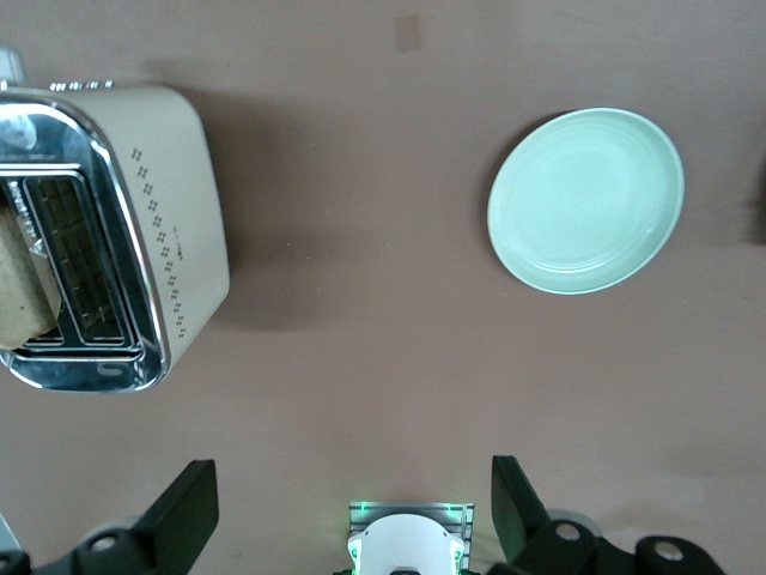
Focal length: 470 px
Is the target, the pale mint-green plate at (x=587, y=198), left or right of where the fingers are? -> right
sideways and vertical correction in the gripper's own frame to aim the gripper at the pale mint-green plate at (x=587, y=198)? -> 8.8 inches to the right / 5.3 inches up
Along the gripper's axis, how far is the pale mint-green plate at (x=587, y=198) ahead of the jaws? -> roughly 13.5 inches
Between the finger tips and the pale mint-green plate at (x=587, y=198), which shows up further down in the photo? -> the finger tips
